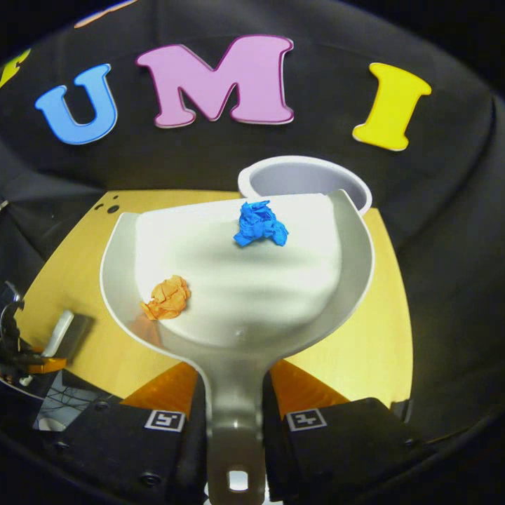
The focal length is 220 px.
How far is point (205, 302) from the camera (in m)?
0.168
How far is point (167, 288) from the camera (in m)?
0.170
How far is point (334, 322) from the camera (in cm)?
11.9
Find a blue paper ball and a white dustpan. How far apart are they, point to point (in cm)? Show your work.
Blue paper ball: at (260, 224), depth ≈ 17.2 cm
White dustpan: at (239, 295), depth ≈ 16.6 cm
Offset in the image plane ≈ 6.4 cm
Depth offset = 17.2 - 16.6 = 0.6 cm
Distance = √(offset in the image plane² + depth offset²) = √(6.4² + 0.6²) = 6.4 cm
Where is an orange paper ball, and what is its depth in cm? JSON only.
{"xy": [167, 298], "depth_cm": 16.7}
